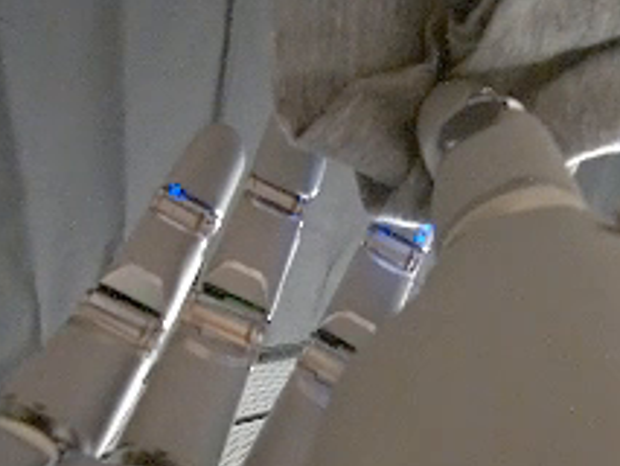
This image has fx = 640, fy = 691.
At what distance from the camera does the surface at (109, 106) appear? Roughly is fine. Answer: 53 cm
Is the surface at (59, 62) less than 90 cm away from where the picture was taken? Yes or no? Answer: yes
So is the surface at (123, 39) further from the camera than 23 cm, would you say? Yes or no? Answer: yes
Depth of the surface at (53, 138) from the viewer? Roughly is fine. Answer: 53 cm
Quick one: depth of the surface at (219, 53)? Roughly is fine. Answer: 54 cm
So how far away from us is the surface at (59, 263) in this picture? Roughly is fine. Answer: 60 cm
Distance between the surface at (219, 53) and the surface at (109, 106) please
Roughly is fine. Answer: 10 cm
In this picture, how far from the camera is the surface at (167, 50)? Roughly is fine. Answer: 53 cm
